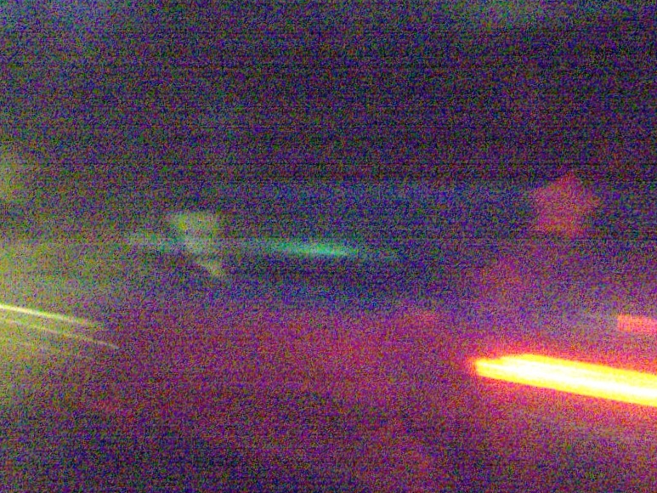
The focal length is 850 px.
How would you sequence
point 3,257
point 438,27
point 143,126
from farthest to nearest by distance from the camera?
1. point 143,126
2. point 3,257
3. point 438,27

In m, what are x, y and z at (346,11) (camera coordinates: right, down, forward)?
(0.34, -4.29, 15.61)

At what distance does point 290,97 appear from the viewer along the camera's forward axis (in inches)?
592

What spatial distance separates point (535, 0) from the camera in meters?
11.5

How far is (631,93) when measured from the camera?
38.0ft

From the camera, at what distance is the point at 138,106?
16555 mm

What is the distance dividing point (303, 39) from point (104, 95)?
5.17 metres

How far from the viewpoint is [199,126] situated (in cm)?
1493

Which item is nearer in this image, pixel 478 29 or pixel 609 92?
pixel 609 92

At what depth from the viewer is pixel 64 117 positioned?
18.4m

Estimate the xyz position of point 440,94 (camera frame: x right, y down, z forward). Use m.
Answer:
(1.77, -2.36, 13.45)

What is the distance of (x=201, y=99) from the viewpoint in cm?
1754

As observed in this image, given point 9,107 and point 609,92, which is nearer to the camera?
point 609,92

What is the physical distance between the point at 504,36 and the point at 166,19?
7971 millimetres

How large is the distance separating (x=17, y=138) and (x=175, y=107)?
16.8 ft

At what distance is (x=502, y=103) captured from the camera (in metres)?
11.7

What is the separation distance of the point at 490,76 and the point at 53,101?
1279cm

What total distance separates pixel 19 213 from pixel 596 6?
11.7 meters

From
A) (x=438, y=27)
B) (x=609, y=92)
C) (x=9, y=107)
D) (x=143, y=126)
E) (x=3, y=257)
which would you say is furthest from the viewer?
(x=9, y=107)

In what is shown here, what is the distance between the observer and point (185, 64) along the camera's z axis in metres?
17.3

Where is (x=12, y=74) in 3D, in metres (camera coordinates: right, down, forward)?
(-8.78, -4.64, 22.72)

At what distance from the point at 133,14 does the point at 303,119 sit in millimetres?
8380

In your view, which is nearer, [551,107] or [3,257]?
[551,107]
